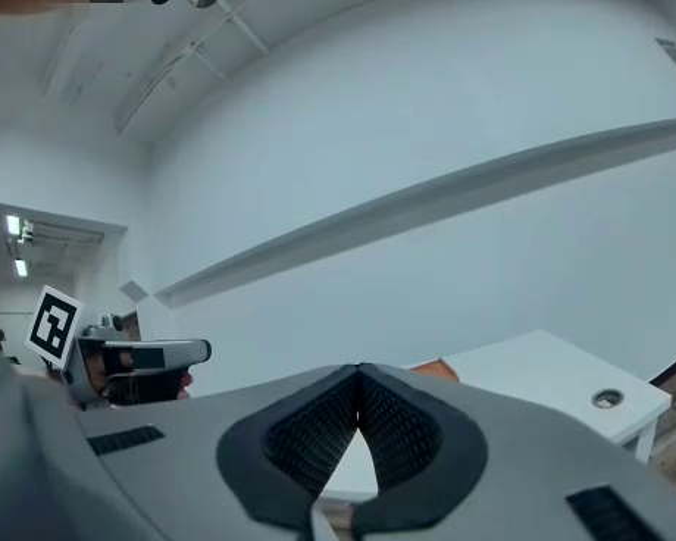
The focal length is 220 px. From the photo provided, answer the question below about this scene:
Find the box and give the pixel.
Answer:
(431, 369)

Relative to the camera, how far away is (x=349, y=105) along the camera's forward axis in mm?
1029

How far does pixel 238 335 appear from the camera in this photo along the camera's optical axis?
59.16 inches

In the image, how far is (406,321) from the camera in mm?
1048

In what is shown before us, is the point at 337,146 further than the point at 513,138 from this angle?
Yes

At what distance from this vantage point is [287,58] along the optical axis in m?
1.232

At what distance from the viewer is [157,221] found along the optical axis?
1.750 metres

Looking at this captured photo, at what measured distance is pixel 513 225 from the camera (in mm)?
841

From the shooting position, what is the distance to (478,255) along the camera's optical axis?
2.993ft

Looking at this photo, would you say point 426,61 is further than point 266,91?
No

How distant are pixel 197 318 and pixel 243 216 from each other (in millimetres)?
1022

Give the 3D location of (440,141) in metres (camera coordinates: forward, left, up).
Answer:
(0.844, -0.454, 0.583)

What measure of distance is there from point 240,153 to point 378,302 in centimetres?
129.7

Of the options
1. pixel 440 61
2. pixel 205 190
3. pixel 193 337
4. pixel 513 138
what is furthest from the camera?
pixel 193 337

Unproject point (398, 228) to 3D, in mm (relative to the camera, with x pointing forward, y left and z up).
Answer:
(1067, -304, 210)

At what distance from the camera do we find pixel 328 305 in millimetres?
1219

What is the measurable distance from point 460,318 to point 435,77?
1.242 m

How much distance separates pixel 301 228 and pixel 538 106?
1.350 metres
